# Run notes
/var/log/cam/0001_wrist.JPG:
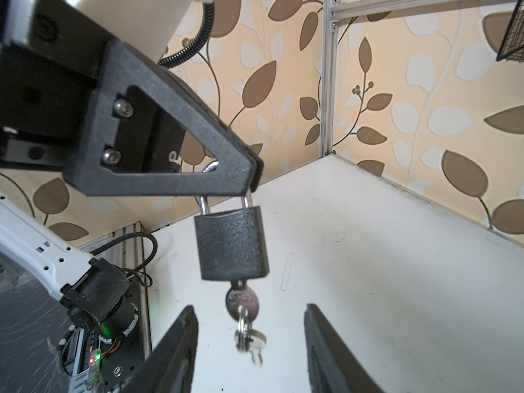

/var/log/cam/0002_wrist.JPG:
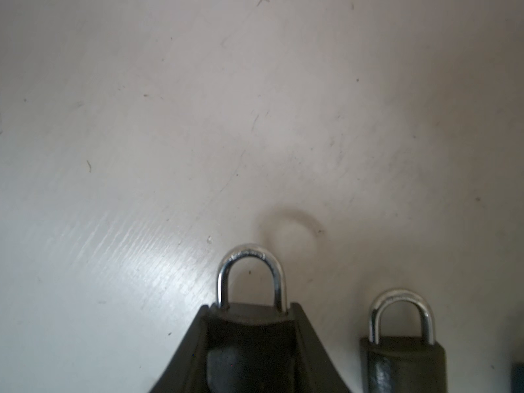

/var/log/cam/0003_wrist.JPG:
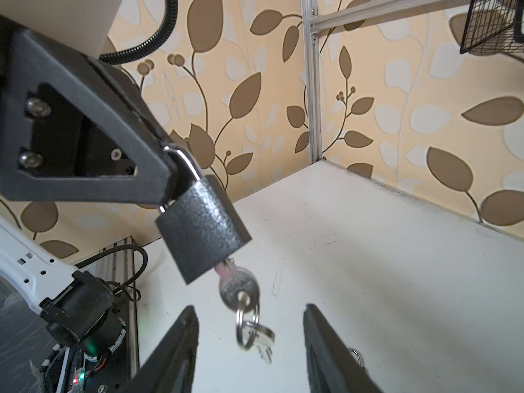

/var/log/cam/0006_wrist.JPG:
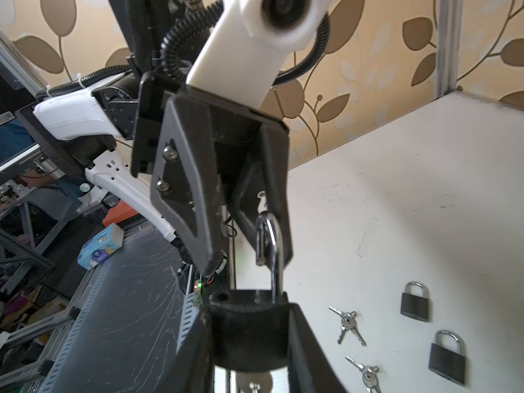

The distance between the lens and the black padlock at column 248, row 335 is 8.6cm.
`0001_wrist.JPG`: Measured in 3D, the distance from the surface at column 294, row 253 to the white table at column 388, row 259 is 19.1cm.
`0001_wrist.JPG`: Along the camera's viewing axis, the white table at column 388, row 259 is 47.8cm out.
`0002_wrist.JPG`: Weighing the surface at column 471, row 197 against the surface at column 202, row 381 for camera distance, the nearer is the surface at column 202, row 381.
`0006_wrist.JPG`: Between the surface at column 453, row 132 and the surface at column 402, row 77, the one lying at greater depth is the surface at column 402, row 77.
